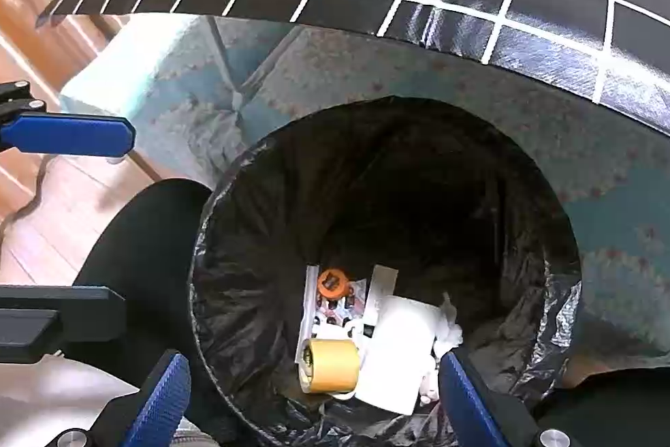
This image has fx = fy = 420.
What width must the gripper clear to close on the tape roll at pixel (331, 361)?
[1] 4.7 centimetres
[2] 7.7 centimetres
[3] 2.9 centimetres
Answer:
[1]
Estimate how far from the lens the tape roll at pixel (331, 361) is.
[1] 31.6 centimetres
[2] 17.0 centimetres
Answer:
[1]
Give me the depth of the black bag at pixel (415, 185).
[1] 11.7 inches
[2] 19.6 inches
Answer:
[1]
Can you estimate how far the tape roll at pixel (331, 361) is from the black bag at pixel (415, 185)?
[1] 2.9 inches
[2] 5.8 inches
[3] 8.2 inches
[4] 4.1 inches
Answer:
[2]
